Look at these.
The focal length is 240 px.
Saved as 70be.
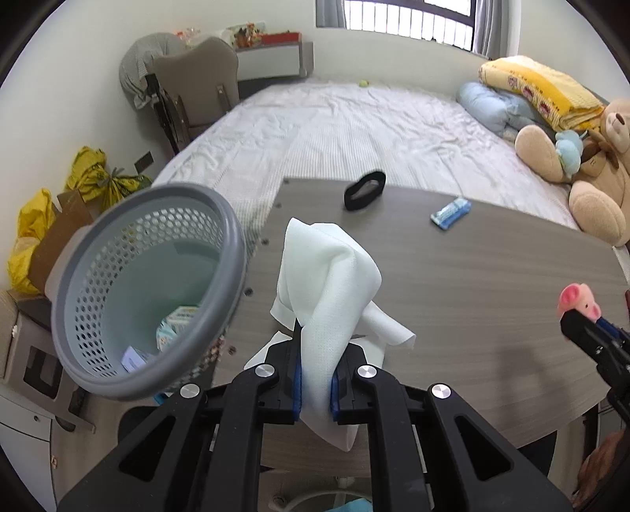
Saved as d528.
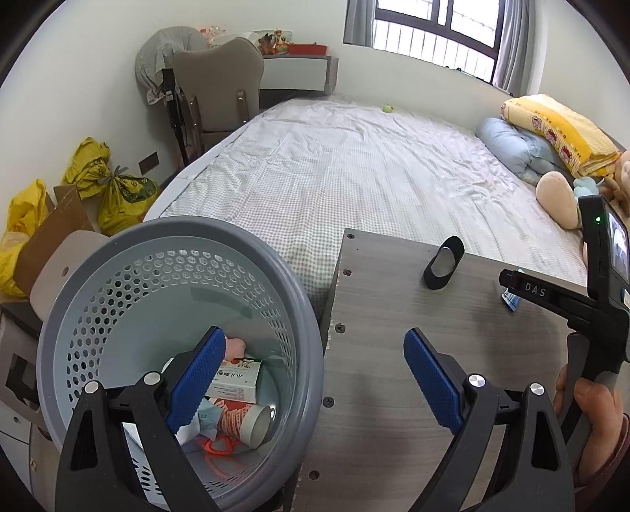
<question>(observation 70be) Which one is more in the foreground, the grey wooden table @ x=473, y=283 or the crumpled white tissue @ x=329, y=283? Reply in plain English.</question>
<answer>The crumpled white tissue is closer to the camera.</answer>
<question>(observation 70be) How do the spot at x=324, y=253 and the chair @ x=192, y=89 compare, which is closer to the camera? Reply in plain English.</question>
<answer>The spot at x=324, y=253 is closer to the camera.</answer>
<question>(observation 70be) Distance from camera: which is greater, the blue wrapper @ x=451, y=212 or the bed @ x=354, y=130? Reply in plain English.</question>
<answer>the bed</answer>
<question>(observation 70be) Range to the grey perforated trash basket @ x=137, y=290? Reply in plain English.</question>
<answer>Somewhere near 12.4 inches.</answer>
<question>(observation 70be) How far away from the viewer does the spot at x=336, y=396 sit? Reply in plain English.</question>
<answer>Around 2.8 inches.</answer>
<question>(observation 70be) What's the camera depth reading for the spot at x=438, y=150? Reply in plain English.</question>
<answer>I'd say 22.6 inches.</answer>
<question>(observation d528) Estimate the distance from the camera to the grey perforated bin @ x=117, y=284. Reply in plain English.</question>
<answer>Looks like 8.0 inches.</answer>
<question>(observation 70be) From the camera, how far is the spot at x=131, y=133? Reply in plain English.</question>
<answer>I'd say 38.9 inches.</answer>
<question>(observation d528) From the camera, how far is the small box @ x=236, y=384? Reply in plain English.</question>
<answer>11.2 inches from the camera.</answer>
